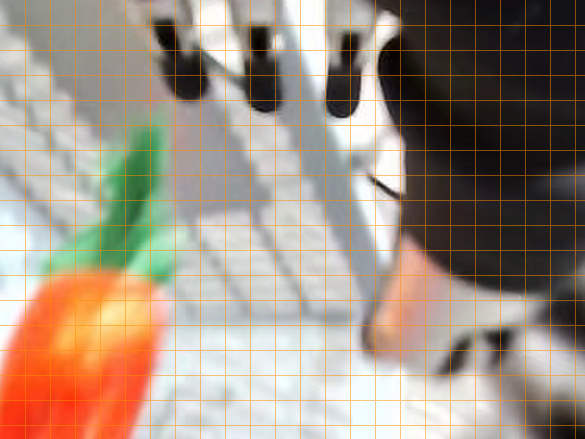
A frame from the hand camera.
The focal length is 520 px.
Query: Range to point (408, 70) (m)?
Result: Roughly 0.067 m
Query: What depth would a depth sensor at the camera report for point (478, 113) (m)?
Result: Roughly 0.061 m
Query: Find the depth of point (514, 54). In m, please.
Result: Roughly 0.053 m
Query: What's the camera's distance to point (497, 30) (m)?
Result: Roughly 0.052 m
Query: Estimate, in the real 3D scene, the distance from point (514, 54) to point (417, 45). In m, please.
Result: Roughly 0.012 m
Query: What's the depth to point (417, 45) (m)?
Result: Roughly 0.060 m
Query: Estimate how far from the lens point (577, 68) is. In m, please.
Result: Roughly 0.051 m
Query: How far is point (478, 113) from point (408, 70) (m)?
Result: Roughly 0.011 m
